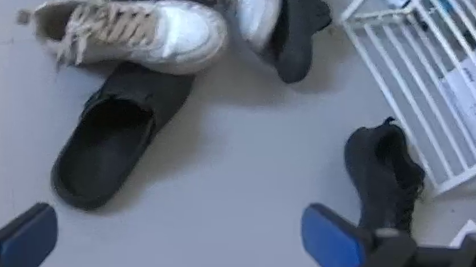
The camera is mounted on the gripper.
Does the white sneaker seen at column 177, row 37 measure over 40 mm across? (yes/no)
Yes
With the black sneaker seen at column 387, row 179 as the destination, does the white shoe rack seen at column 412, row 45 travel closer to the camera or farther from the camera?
closer
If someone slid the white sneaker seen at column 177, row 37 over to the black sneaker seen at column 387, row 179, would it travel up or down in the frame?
down
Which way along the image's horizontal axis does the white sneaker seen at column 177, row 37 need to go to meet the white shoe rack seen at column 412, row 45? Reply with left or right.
right
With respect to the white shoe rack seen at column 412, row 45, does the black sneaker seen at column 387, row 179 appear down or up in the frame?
down
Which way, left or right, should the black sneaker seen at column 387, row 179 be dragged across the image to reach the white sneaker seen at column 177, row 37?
left
